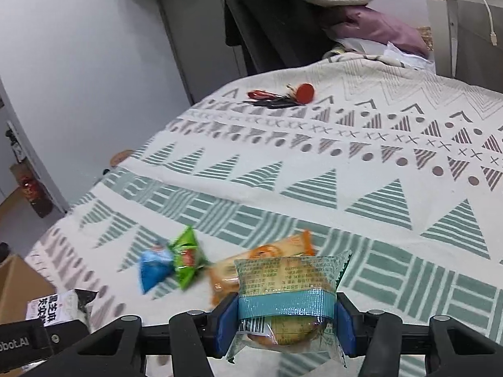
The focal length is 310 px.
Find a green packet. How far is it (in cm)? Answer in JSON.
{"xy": [188, 257], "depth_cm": 29.4}
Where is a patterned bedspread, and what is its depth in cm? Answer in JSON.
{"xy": [421, 172], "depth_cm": 33.2}
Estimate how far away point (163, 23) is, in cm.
129.9
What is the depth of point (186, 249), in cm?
29.8
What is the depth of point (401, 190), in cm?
31.8
